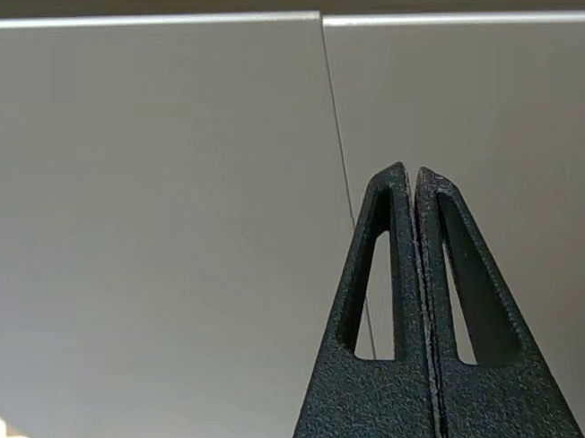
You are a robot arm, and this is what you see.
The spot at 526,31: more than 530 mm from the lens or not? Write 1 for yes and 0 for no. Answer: 0
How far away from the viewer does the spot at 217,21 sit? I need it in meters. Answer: Around 0.293 m
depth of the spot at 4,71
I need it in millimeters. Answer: Around 345 mm
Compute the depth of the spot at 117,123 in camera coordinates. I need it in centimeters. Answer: Around 35.9 cm
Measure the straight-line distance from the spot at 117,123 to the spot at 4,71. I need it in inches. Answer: Around 2.6 in
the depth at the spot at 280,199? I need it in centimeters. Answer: Around 38.3 cm
